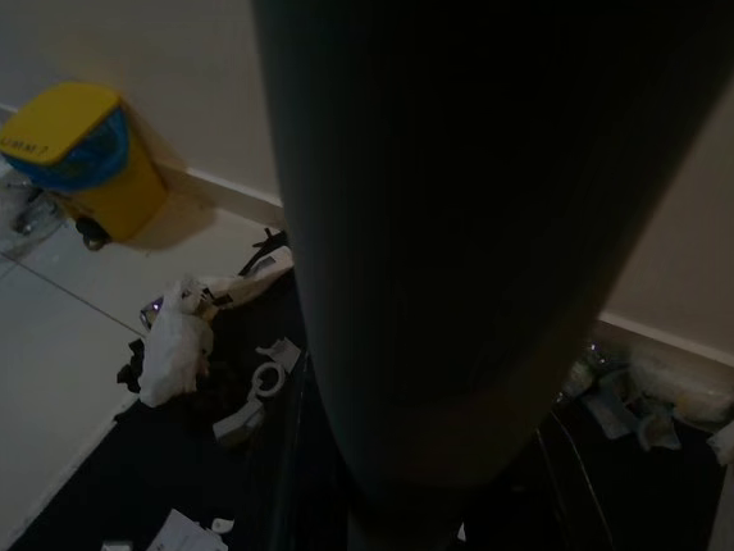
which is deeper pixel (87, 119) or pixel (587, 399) pixel (87, 119)
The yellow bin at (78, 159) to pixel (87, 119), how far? about 6.5 cm
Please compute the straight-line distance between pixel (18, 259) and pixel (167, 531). about 62.2 cm
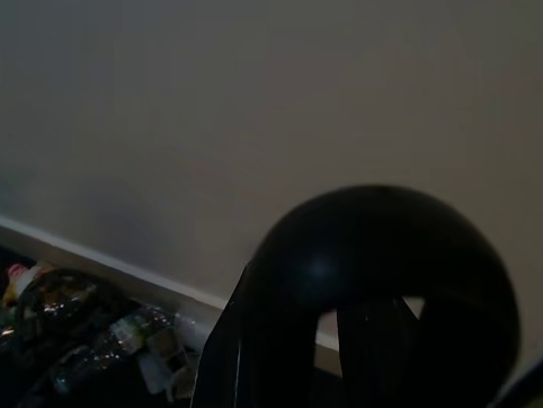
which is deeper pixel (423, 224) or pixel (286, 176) pixel (286, 176)
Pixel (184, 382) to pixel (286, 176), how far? about 29.9 cm
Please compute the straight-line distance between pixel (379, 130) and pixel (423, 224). about 25.6 cm
